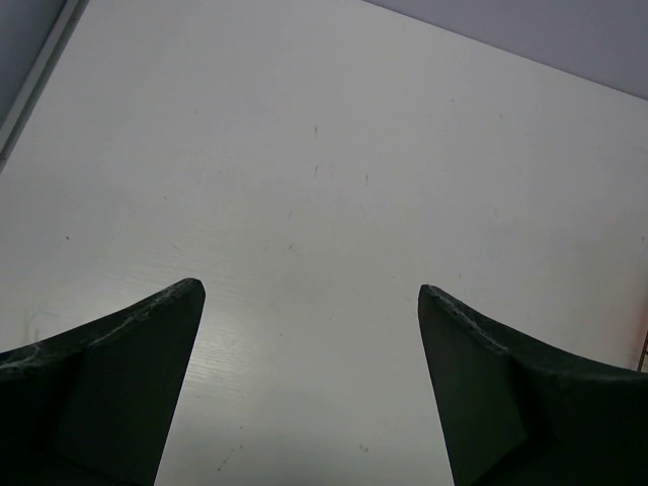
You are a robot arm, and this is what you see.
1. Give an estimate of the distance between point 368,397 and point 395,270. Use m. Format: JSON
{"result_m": 0.139}
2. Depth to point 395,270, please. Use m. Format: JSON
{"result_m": 0.449}
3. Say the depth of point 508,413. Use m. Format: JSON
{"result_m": 0.075}
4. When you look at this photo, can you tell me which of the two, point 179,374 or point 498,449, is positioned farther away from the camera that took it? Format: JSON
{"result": "point 179,374"}
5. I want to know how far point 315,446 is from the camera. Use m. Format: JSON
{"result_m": 0.364}
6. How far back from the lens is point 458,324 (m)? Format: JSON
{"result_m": 0.103}
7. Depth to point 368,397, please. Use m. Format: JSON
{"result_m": 0.392}
